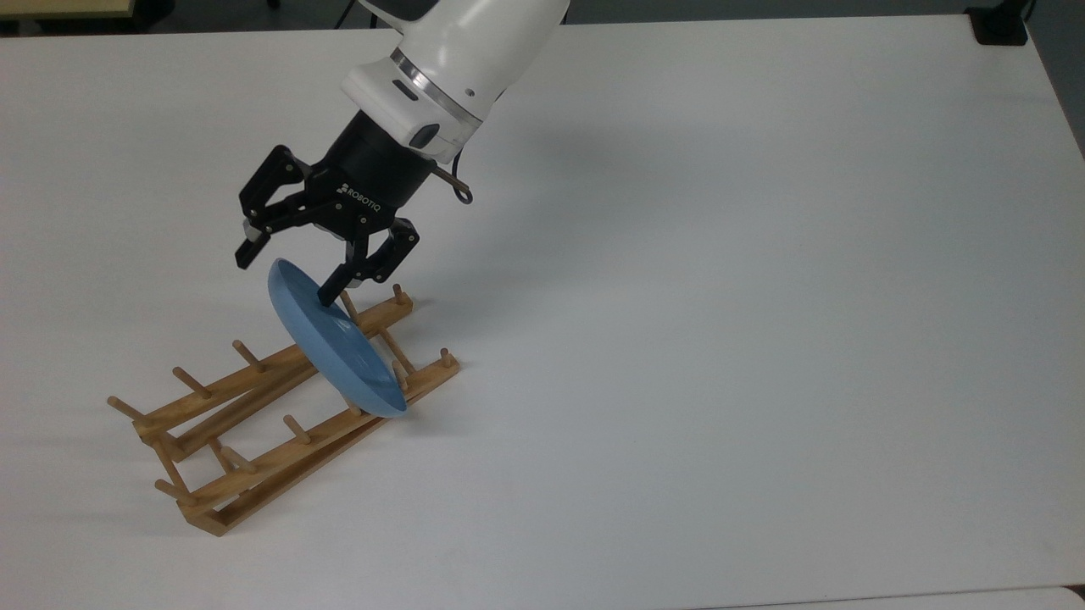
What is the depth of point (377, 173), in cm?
59.1
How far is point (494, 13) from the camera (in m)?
0.552
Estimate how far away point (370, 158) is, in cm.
58.7
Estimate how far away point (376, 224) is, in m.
0.646
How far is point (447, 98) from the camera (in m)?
0.571
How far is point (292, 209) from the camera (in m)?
0.608
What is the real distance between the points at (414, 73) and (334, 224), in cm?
14.6
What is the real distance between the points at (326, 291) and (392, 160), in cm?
15.2
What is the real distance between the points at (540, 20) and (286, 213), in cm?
25.0
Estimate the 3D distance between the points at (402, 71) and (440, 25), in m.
0.045
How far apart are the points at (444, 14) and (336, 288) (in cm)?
25.2
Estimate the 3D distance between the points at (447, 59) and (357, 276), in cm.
21.0
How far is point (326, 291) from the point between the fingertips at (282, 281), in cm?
4.0
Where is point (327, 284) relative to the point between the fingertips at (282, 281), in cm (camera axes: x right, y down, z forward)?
3.1, 0.1, 2.6
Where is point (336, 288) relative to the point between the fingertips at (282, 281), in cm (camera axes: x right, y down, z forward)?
4.3, 0.6, 1.4
